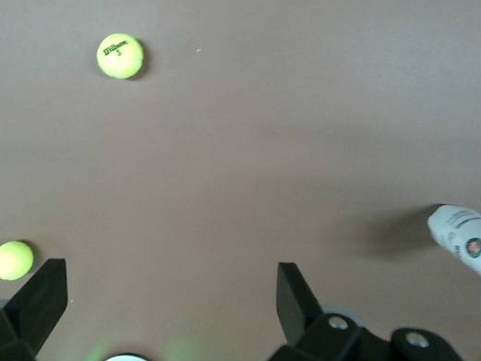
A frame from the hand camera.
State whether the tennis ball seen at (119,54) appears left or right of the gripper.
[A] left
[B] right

A

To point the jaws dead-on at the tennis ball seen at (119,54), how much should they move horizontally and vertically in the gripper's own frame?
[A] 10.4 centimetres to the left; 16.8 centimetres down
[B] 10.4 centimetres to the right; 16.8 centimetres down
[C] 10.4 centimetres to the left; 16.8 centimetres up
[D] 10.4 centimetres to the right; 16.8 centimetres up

C

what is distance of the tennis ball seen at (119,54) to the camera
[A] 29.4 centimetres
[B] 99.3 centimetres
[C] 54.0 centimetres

C

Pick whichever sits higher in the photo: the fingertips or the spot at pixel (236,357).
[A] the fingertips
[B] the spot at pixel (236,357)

A

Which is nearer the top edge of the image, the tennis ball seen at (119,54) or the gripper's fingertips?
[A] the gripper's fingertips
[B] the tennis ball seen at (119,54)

B

